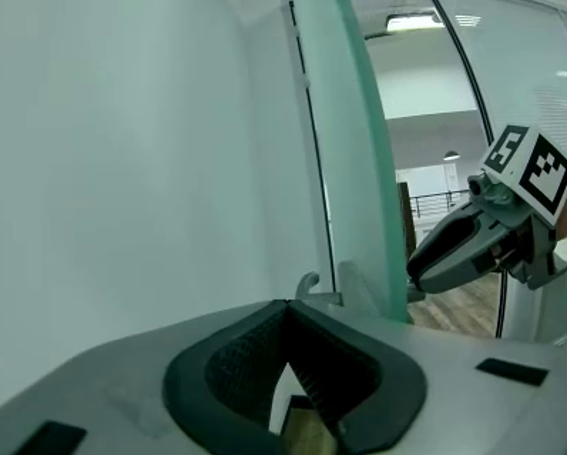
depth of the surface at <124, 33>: 27.2 centimeters
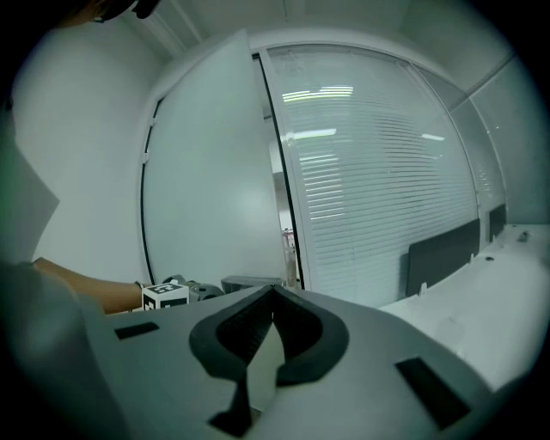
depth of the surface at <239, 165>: 51.1 centimeters
